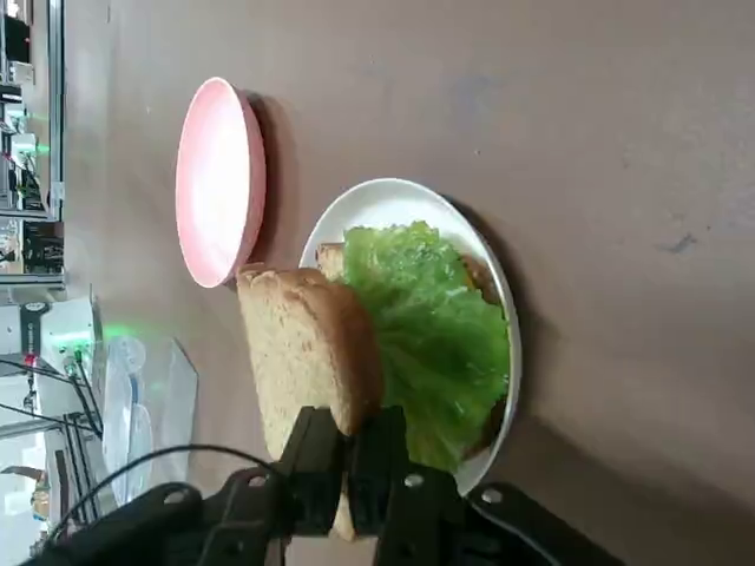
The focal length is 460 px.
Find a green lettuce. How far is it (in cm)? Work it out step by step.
Position in the image: (441, 336)
Edge pixels: (400, 226), (472, 445)
Apparent size = √((472 - 400)² + (445 - 226)²) = 231 px
Real size ≈ 10.8 cm
Distance = focal length × real size / apparent size = 460 × 10.8 / 231 = 21.5 cm
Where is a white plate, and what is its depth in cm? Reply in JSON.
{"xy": [381, 203], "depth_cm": 26.7}
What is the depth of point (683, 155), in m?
0.159
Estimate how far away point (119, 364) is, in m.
0.555
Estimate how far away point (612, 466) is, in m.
0.180
